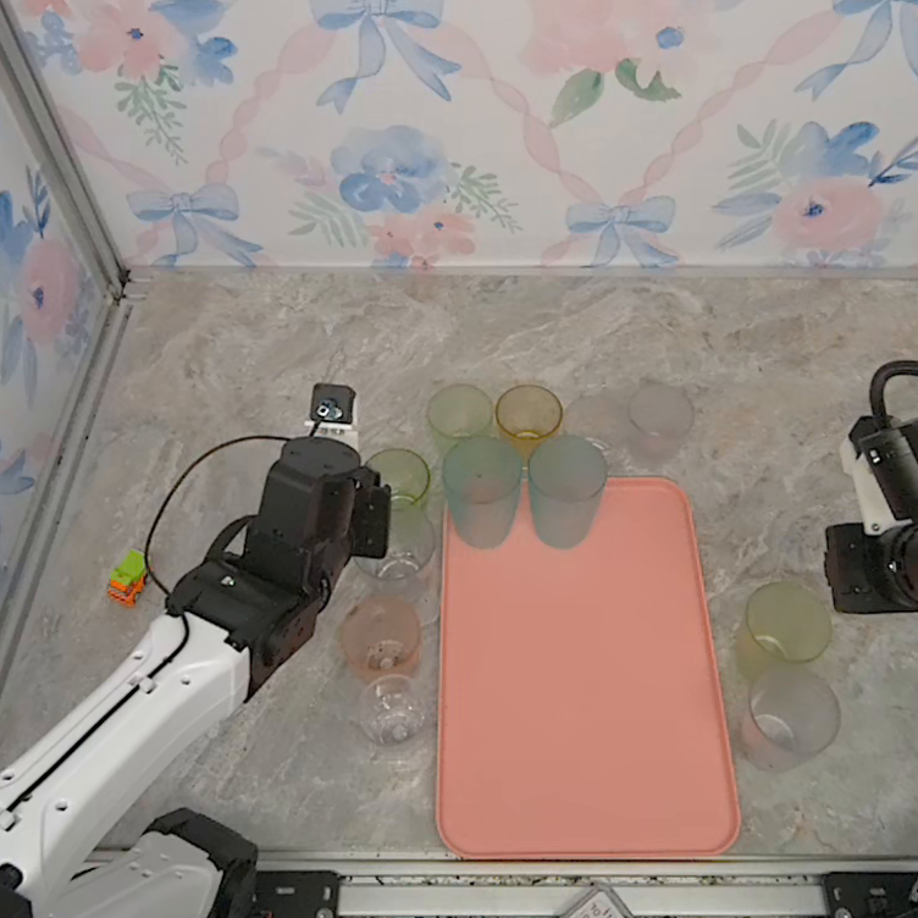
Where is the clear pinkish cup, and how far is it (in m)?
(790, 718), 0.861 m
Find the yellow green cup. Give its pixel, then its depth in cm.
(772, 634), 91.1 cm
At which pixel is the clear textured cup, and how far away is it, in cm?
(664, 410), 100.9 cm
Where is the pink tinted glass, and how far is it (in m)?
(381, 640), 0.907 m
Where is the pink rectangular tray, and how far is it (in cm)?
(581, 715), 85.8 cm
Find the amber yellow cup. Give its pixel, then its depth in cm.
(531, 404), 102.7 cm
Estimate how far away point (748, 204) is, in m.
1.206
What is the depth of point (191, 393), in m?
1.118
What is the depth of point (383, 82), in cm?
106.9
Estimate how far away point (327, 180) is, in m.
1.176
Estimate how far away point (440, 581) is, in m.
0.940
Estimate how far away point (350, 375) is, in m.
1.139
